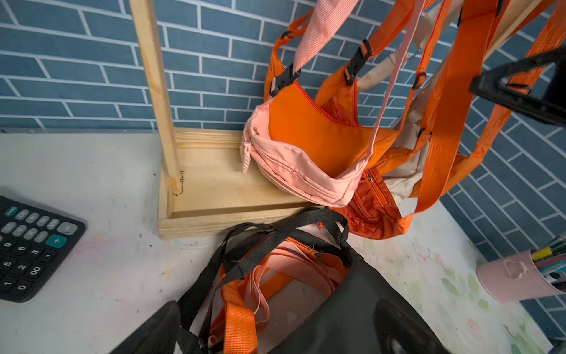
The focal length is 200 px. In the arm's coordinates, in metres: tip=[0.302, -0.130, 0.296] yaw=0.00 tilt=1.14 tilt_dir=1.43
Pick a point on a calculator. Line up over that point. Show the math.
Calculator: at (44, 250)
Spot straight below the gripper: (233, 329)
Error right in the image ~ -0.284 m
Error up in the image ~ 0.096 m
Image right, in the arm's axes = (cos(yaw), sin(yaw)) = (cos(0.00), sin(0.00)) = (1.000, 0.000)
Image up, in the arm's axes = (-sin(yaw), cos(yaw)) = (0.000, 1.000)
Move = error right * image right + error up * image up = -0.284 * (1.000, 0.000) + 0.096 * (0.000, 1.000) = (-0.284, 0.096) m
Target = tip + move = (0.302, -0.130) + (-0.284, 0.096) = (0.018, -0.034) m
Length of the move = sqrt((-0.284)**2 + 0.096**2) = 0.300 m
Lined up to begin with (within 0.02 m)? 0.300 >= 0.02, so no
